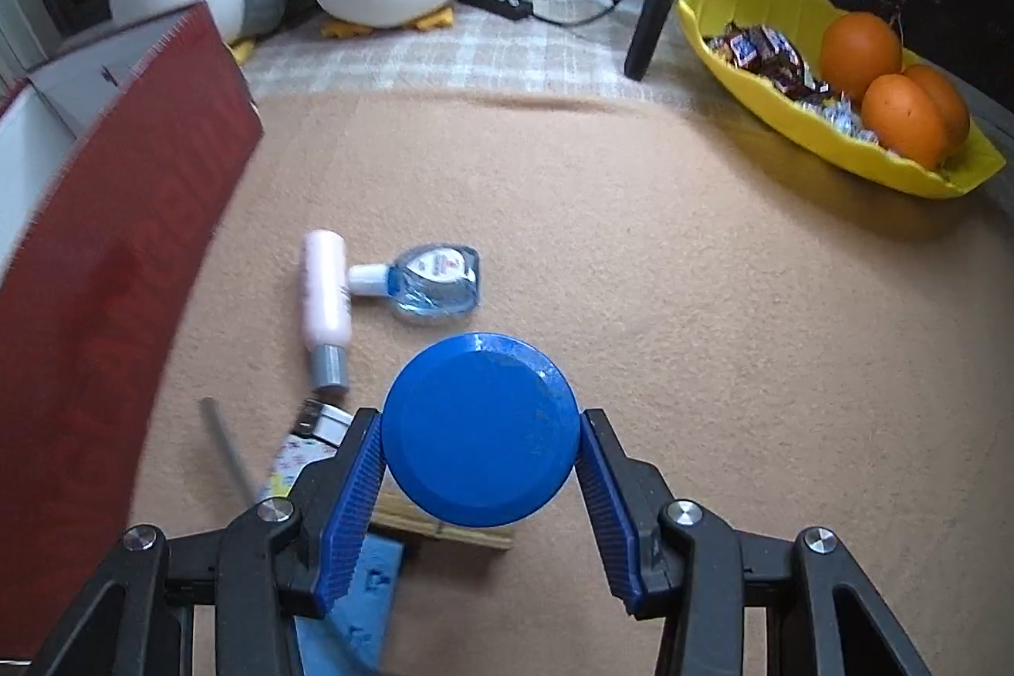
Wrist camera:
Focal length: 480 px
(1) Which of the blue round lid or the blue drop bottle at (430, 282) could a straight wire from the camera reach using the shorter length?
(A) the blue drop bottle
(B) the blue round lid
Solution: (B)
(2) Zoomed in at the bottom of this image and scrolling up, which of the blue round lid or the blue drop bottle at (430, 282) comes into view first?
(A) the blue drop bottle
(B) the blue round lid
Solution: (B)
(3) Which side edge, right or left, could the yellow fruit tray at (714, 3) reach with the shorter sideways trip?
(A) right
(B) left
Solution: (A)
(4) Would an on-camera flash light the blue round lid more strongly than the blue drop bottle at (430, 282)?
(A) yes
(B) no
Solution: (A)
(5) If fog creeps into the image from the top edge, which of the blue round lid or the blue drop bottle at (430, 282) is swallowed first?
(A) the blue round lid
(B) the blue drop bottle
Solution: (B)
